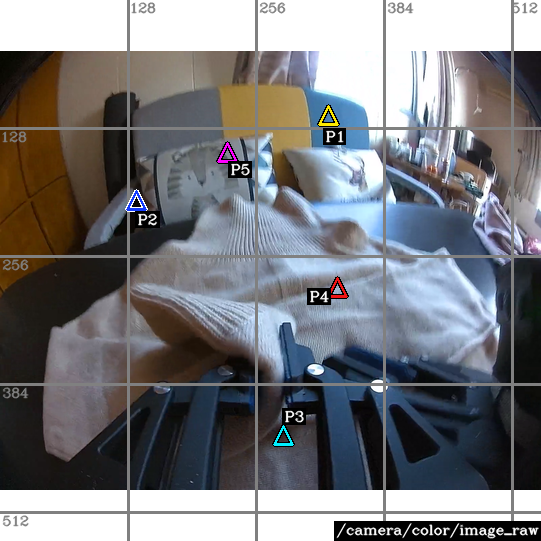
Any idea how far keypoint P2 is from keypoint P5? approx. 15.5 inches
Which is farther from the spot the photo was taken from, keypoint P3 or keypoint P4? keypoint P4
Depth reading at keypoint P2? approx. 25.5 inches
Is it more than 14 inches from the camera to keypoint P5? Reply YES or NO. YES
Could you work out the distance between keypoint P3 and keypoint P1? approx. 42.3 inches
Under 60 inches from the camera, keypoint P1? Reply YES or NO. YES
